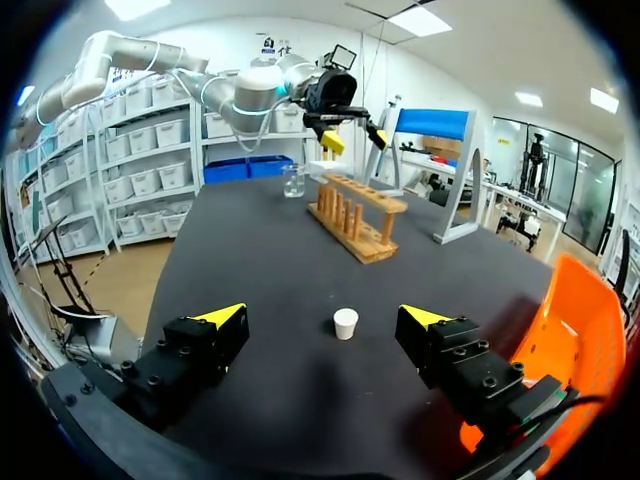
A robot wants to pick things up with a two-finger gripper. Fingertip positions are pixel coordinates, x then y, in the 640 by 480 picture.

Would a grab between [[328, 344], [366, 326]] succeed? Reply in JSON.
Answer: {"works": true}

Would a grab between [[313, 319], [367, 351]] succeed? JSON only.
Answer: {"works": true}

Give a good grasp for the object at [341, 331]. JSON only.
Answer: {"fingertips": [[322, 327], [365, 332]]}

